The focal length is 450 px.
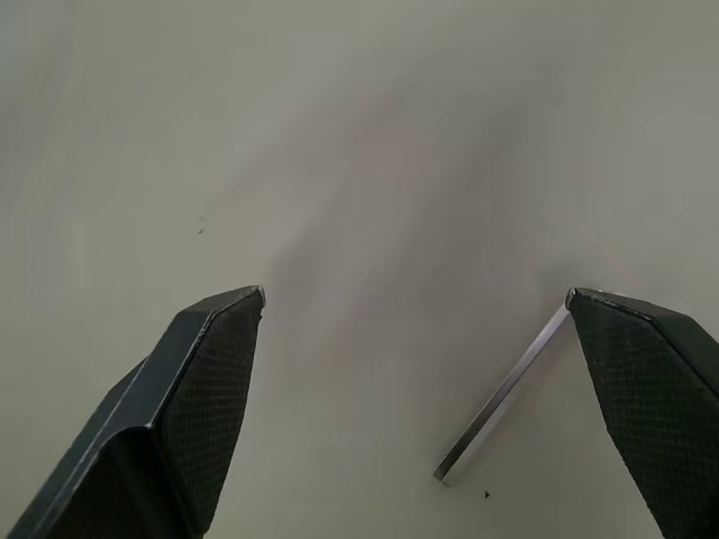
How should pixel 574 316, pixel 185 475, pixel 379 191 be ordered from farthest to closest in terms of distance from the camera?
1. pixel 379 191
2. pixel 574 316
3. pixel 185 475

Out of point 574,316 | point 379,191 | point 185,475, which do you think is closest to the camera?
point 185,475

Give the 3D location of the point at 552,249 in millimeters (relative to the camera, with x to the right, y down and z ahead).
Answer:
(49, -5, 109)

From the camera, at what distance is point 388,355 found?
112 mm

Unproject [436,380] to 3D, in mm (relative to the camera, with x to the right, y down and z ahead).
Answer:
(20, 27, 108)

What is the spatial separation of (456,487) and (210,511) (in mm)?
56

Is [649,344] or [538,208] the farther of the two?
[538,208]

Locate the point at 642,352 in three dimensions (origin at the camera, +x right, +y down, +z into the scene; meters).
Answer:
(0.049, 0.014, 0.074)

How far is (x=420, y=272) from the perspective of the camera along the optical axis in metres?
0.12

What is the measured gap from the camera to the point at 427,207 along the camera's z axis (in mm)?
122

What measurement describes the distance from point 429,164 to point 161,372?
0.09 metres

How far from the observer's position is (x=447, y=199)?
0.12 m

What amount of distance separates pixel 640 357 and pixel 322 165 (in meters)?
0.10

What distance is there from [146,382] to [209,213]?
0.09 metres

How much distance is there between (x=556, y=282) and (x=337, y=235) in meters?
0.06

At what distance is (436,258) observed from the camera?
0.12 m

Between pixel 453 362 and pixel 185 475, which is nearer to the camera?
pixel 185 475

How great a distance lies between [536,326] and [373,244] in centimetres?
4.7

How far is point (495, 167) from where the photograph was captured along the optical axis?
12.0 cm

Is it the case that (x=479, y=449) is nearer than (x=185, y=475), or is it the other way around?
(x=185, y=475)

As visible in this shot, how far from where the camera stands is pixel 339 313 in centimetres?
11.8

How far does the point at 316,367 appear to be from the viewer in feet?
0.37

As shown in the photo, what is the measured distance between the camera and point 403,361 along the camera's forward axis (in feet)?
0.36
